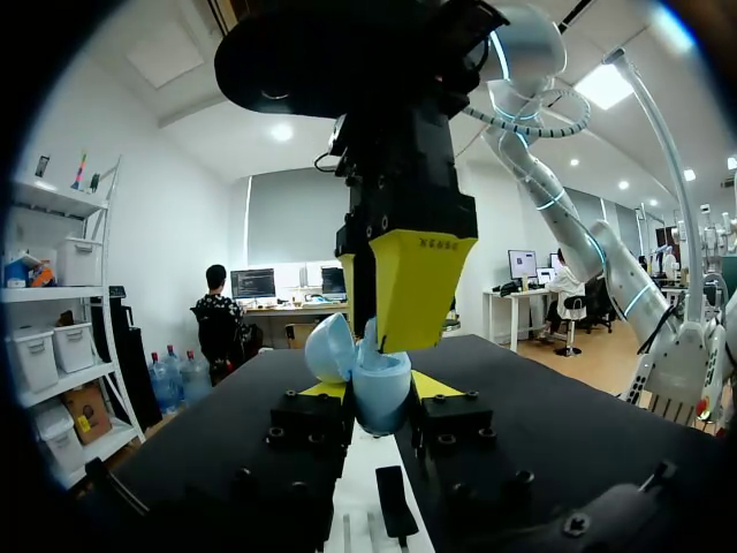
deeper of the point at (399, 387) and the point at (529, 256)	The point at (529, 256)
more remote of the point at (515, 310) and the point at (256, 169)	The point at (256, 169)
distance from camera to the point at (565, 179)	2.85 meters
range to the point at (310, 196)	2.86 meters
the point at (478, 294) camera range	2.78 meters
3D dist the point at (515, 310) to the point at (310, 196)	2.72 meters
